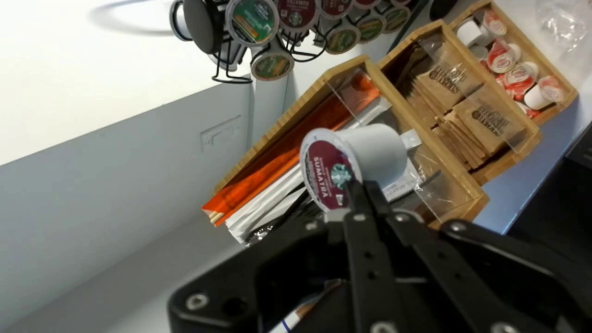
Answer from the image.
1. Figure out the depth difference between the point at (190, 194) and the closer point at (484, 180)
Roughly 0.591 m
2. Figure out the depth difference between the point at (15, 15) and the closer point at (475, 309)
Roughly 0.693 m
3. Figure out the depth difference between the point at (560, 79) and the closer point at (427, 175)
Roughly 0.126 m
